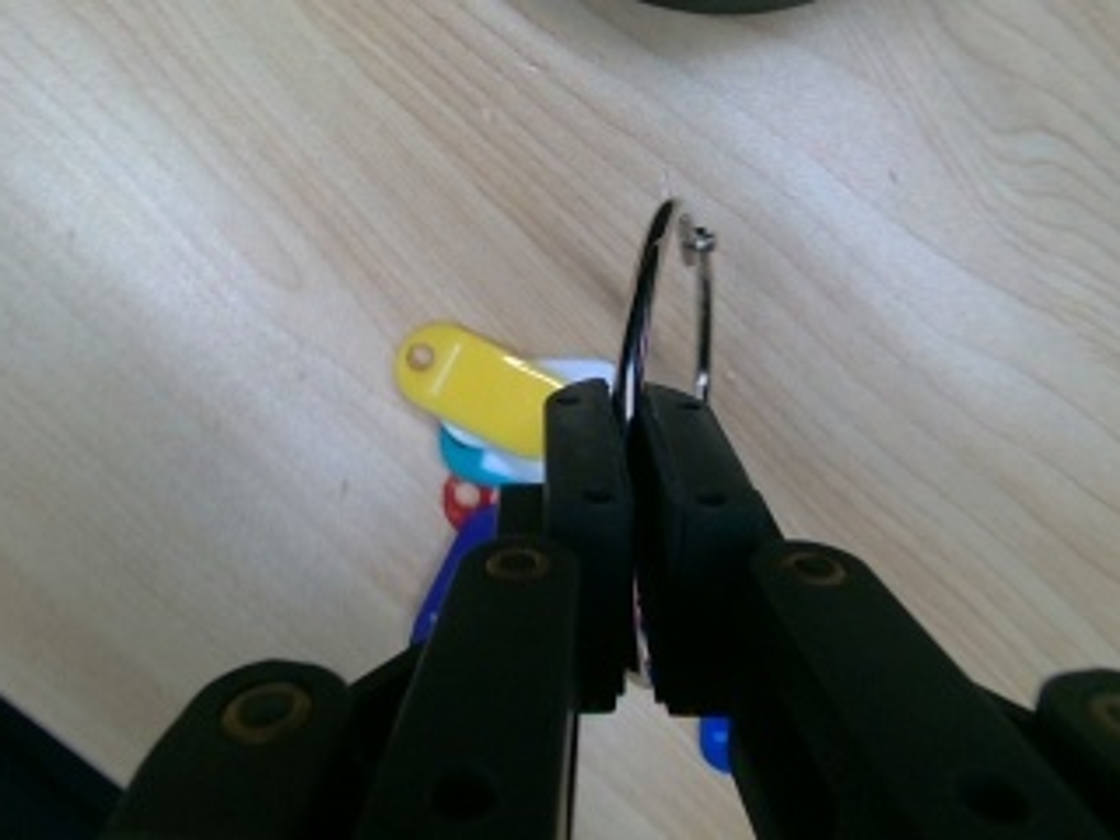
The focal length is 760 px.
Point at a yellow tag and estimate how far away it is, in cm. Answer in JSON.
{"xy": [460, 376], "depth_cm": 18.4}
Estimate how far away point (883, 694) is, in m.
0.055
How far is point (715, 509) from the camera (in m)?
0.077
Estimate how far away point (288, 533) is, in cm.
19.7
